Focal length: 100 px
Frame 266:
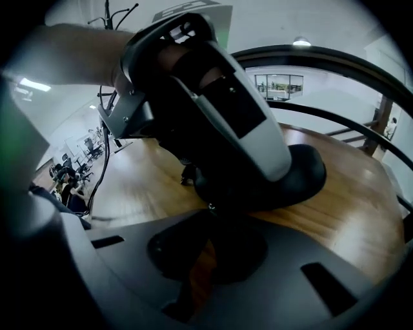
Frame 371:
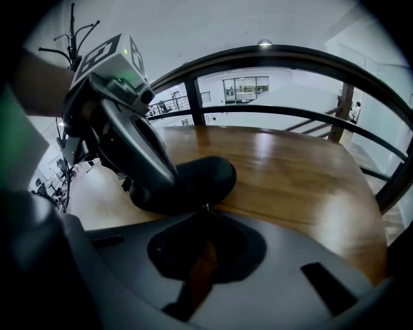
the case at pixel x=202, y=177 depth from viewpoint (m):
0.106
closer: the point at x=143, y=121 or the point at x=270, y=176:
point at x=143, y=121
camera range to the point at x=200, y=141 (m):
0.295
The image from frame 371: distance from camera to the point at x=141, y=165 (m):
0.069
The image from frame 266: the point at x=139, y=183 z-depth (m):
0.187
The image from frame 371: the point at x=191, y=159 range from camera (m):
0.228
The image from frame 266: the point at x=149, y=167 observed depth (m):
0.230
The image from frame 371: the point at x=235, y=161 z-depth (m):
0.192
